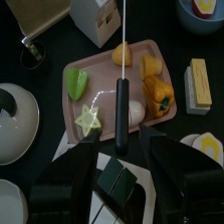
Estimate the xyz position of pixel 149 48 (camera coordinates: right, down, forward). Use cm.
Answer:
(8.1, -10.3, 33.7)

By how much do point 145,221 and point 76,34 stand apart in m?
0.322

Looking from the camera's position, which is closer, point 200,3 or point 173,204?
point 173,204

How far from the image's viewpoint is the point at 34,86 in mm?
338

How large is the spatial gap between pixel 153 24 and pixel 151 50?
61 mm

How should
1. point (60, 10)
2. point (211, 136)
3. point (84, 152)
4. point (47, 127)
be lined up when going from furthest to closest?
point (60, 10) > point (47, 127) > point (211, 136) > point (84, 152)

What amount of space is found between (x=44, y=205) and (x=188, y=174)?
0.220 feet

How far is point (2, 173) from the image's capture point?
0.951 feet

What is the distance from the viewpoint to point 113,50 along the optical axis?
335 millimetres

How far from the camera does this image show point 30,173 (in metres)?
0.286

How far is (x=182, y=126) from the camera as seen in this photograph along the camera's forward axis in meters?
0.287

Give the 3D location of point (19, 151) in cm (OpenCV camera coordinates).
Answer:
(-16.9, 5.4, 28.4)

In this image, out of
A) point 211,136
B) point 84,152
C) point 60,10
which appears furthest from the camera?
point 60,10

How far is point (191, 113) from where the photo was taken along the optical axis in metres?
0.288

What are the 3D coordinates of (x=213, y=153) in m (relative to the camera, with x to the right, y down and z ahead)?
(0.157, 0.048, 0.241)

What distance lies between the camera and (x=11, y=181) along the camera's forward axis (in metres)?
0.284

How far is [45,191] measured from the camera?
71 mm

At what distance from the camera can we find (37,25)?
0.370 metres

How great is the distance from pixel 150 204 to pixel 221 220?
0.175m

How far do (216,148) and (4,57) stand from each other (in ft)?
1.510

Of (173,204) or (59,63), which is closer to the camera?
(173,204)

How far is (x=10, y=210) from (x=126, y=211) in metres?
0.201

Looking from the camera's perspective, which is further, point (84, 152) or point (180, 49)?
point (180, 49)
